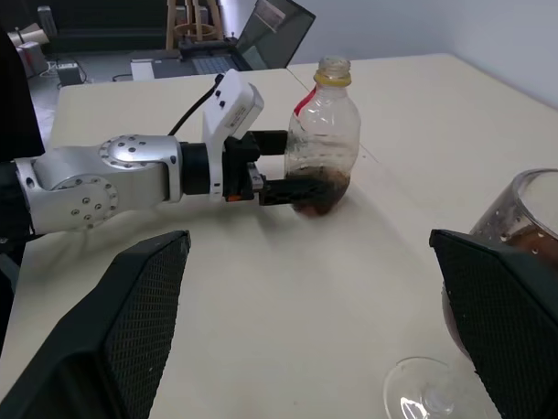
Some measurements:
[request] Work out how far pixel x=288, y=327 is from the camera's viewpoint.
[reply] 0.280 m
[request] Tell me the distance from the viewpoint to pixel x=213, y=195.
[reply] 0.324 m
[request] Estimate the real-world distance between pixel x=213, y=195 and pixel x=36, y=254.
[reply] 0.167 m
[request] What's the camera's distance to pixel x=332, y=327?
[reply] 0.282 m
[request] Say how far pixel x=288, y=327 is from pixel x=302, y=335.
[reply] 0.012 m
[request] I'm trying to figure out if pixel x=302, y=335 or pixel x=314, y=408 is closer to the camera. Which?
[reply] pixel x=314, y=408
[request] Using depth, how far is pixel x=314, y=408 from pixel x=332, y=327?
[reply] 0.061 m
[request] please estimate depth for pixel x=36, y=254
[reply] 0.320 m
